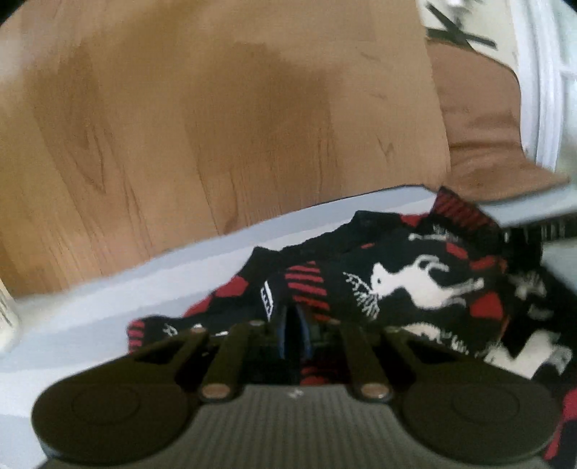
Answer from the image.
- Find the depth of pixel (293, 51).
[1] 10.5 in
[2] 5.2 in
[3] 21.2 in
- 1
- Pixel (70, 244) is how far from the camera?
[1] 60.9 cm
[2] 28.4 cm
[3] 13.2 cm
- 2
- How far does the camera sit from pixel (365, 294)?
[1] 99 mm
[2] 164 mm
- 2
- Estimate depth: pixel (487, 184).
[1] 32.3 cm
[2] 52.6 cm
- 1
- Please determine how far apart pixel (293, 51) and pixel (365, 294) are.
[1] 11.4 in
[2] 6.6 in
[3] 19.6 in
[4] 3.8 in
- 1
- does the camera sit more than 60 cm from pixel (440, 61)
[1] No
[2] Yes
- 1
